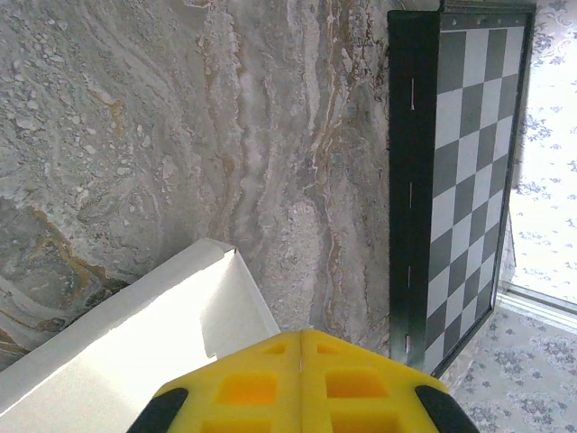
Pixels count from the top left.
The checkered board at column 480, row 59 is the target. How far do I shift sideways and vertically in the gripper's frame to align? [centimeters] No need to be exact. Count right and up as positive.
[+15, +6]
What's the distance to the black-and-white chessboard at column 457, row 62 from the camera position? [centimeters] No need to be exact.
26
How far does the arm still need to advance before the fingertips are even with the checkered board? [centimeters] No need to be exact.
24
